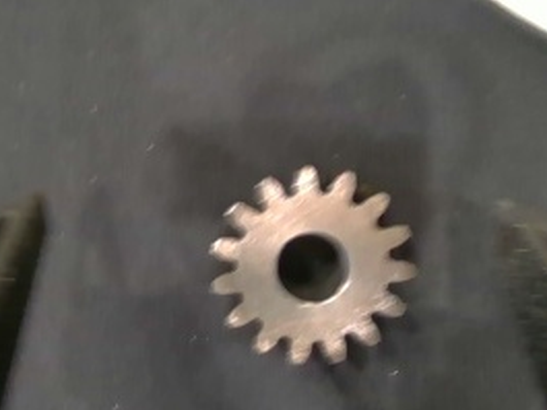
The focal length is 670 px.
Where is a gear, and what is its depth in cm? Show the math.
Location: (316, 270)
Edge pixels: (308, 167), (318, 342)
Span in pixels = sqrt((318 - 308)^2 + (342 - 167)^2) = 175 px
True span ≈ 4.1 cm
Distance from the camera = focal length * true span / span in pixels = 670 * 4.1 / 175 = 15.7 cm
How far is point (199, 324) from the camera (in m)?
0.169
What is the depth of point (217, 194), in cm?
16.3
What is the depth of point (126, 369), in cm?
17.2
